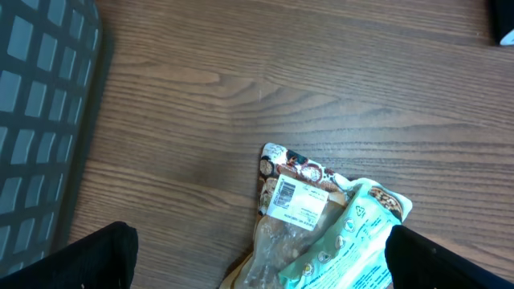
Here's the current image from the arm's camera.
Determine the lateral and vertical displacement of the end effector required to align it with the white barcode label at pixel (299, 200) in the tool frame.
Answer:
Right: 0.038 meters, then down: 0.079 meters.
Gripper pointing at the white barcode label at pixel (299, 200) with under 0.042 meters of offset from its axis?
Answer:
No.
